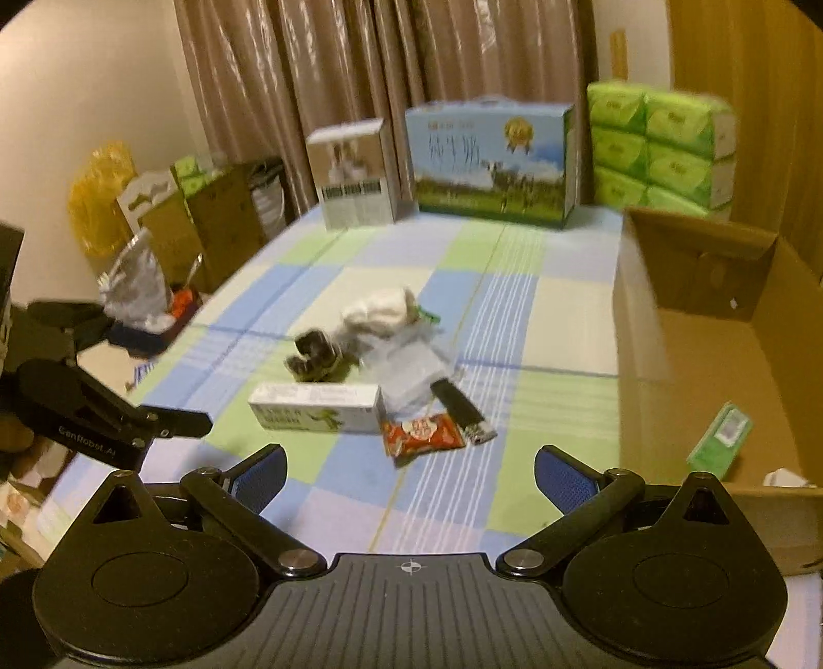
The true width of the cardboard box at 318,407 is 46 mm.
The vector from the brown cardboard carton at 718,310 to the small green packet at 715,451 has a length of 272 mm.
